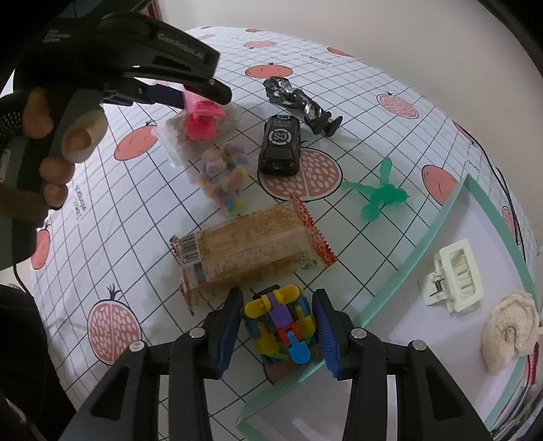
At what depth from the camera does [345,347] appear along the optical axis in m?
0.073

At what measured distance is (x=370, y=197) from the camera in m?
0.155

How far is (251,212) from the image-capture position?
157 mm

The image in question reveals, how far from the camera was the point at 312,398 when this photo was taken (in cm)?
10.8

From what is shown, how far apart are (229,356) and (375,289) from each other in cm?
10.9

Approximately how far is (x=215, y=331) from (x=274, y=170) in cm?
12.2

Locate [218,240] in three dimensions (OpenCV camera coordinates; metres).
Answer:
(-0.034, 0.001, 0.123)

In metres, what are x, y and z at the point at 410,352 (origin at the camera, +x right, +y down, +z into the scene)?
(0.055, 0.046, 0.062)

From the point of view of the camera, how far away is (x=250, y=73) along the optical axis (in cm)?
24.0

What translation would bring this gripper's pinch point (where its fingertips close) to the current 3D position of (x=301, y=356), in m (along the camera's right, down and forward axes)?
(0.013, 0.028, -0.028)

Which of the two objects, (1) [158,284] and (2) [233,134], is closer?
(1) [158,284]

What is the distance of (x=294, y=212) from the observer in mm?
132

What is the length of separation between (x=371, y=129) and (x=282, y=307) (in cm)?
21.0

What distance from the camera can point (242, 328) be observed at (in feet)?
0.420

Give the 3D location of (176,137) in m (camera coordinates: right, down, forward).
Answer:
(-0.092, -0.095, 0.163)

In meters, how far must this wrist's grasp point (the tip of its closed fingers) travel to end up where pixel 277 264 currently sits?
0.022

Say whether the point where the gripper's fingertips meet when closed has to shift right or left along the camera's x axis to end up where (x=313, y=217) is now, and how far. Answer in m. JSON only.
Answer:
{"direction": "right", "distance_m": 0.028}

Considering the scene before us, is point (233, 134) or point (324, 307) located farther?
point (233, 134)

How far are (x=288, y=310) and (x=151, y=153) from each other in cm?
20.6

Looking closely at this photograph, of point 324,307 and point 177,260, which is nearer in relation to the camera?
point 324,307

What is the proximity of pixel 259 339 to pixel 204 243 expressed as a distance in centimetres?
6.5

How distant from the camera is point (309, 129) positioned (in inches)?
7.48

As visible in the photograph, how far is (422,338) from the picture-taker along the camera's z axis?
0.385 ft

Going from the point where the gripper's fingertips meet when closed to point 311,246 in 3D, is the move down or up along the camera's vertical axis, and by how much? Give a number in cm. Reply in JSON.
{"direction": "up", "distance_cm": 3.2}

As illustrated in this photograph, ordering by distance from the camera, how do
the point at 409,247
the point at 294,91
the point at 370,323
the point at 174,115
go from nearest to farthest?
1. the point at 370,323
2. the point at 409,247
3. the point at 294,91
4. the point at 174,115

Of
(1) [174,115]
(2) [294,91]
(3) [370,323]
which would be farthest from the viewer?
(1) [174,115]

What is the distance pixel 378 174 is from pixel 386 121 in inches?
3.88
